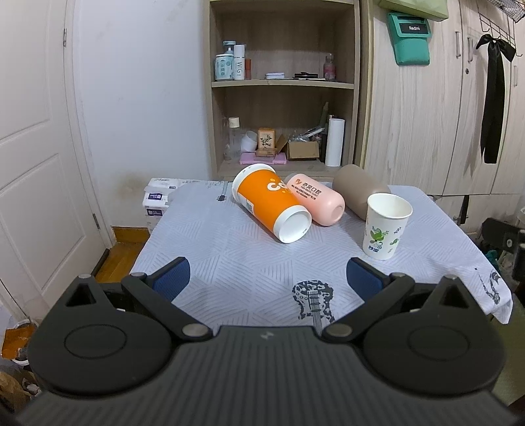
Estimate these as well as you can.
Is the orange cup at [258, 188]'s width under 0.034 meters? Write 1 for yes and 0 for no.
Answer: 0
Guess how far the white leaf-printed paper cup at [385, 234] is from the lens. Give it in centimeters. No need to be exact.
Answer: Close to 30 centimeters.
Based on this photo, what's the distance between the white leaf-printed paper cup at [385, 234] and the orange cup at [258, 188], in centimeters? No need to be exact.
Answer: I get 21 centimeters.
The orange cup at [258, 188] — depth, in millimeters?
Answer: The depth is 390 millimeters.
